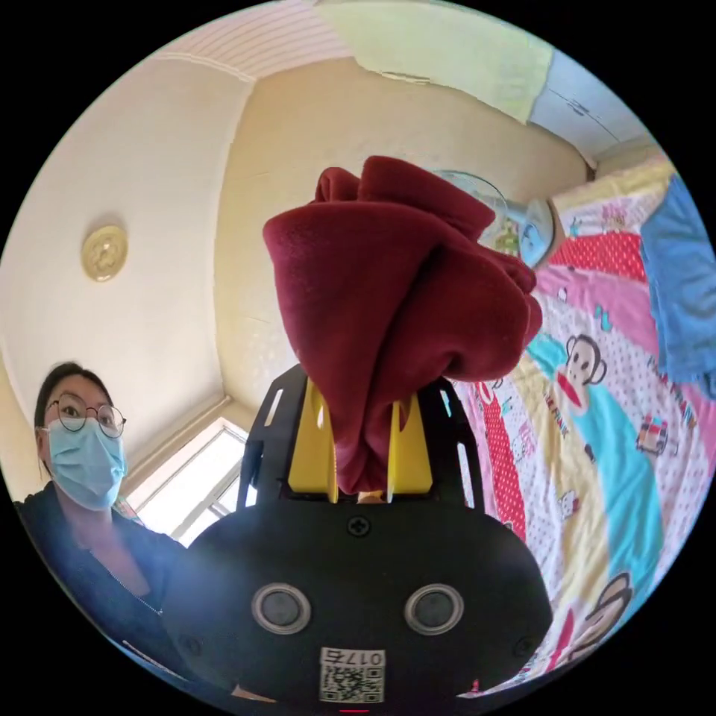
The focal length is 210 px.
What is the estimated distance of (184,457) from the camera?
1929 mm

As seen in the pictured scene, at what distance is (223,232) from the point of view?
1464mm

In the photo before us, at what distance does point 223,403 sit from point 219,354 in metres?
0.73

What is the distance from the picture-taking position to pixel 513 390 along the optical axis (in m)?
0.62

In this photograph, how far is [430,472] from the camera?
6.2cm

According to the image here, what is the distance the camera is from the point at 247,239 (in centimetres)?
144.5

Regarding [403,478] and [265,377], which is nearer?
[403,478]

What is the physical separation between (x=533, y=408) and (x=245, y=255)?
6.975ft

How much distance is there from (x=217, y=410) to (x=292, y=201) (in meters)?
2.67

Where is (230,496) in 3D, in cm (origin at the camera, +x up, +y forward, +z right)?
(-148.4, 180.5, -143.8)

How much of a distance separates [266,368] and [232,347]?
1.754 ft

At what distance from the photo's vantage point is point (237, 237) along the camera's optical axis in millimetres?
1456

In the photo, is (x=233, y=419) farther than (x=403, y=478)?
Yes

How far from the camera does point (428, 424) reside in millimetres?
77

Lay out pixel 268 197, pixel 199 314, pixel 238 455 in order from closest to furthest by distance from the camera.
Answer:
pixel 268 197 < pixel 199 314 < pixel 238 455

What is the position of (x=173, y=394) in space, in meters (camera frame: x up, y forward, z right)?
(-0.359, 1.890, -2.196)

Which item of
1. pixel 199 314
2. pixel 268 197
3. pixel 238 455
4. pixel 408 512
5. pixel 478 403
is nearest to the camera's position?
pixel 408 512

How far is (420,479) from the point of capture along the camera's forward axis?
6.1 cm

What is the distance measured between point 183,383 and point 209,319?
0.85 m

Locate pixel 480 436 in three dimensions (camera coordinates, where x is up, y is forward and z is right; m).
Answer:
(-0.297, 0.739, 0.501)

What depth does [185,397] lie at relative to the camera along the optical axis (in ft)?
6.86

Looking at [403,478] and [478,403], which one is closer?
[403,478]

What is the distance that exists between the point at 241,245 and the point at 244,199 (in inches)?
15.96
